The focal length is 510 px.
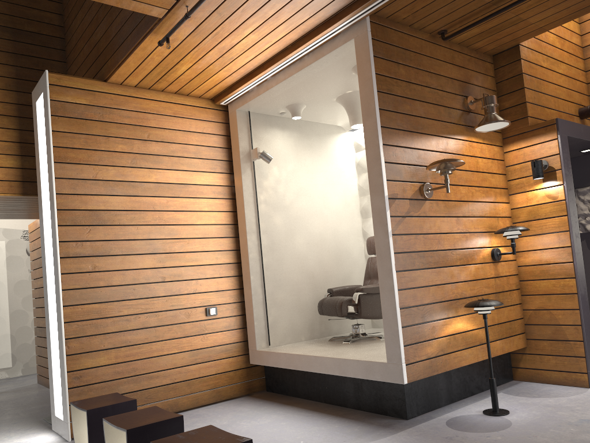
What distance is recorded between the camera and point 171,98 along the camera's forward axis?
197 inches

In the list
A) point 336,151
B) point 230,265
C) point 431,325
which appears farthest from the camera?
point 336,151

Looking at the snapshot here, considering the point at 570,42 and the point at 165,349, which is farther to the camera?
the point at 570,42

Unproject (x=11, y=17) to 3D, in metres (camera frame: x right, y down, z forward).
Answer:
(-2.93, -2.38, 5.29)

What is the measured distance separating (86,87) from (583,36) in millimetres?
5141

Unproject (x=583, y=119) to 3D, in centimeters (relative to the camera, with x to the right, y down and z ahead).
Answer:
(299, -133, 530)

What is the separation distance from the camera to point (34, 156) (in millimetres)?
5301

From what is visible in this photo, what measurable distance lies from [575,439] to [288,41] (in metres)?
3.51

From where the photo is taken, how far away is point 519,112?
4.67 metres

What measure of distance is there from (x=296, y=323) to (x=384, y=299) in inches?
73.2

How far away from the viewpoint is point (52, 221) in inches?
170

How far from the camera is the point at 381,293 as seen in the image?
12.3 feet

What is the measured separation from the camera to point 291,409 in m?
4.50

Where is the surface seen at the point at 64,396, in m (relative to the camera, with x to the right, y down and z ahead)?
(-1.88, 1.22, 4.17)

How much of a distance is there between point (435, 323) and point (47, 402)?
4501 mm

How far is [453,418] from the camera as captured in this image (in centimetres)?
379

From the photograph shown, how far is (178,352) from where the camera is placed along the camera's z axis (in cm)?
477

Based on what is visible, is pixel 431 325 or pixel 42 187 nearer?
pixel 431 325

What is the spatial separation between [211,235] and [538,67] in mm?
3526

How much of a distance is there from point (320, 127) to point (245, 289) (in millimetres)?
2121

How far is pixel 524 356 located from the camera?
4.71 m

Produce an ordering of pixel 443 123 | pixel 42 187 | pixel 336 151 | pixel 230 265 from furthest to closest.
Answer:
1. pixel 336 151
2. pixel 230 265
3. pixel 42 187
4. pixel 443 123

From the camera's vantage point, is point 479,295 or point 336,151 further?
point 336,151
